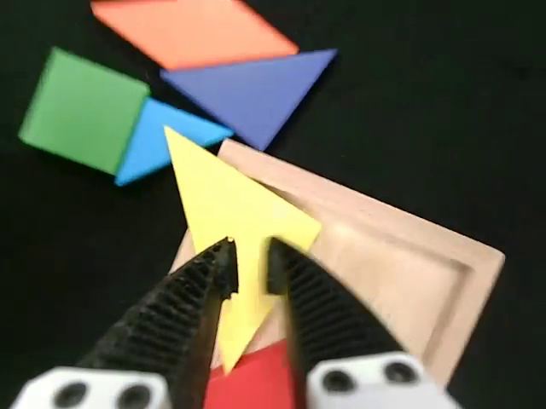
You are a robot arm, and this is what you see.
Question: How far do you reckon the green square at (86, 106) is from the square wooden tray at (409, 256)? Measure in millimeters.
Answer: About 144 mm.

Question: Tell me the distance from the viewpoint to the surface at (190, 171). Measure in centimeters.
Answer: About 15.4 cm.

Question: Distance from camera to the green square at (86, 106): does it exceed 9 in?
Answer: No.

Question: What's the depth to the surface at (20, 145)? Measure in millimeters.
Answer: About 156 mm.

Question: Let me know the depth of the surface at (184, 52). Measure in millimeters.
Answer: About 157 mm.

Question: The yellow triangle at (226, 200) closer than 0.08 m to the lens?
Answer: No.

